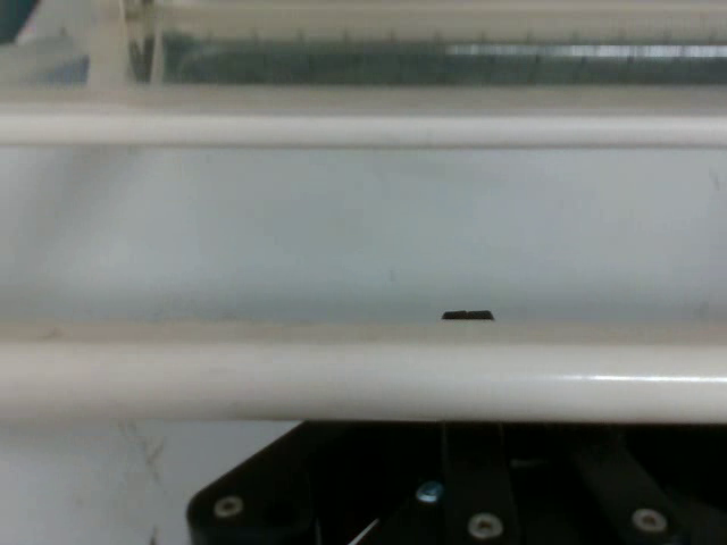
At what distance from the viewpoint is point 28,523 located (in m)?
0.285

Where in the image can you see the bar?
[364, 380]

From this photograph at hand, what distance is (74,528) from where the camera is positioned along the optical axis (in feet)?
0.930

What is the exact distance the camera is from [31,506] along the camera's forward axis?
0.288 m

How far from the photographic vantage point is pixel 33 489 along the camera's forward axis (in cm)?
29.0

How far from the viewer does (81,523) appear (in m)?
0.284

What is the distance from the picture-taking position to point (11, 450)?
0.297 metres
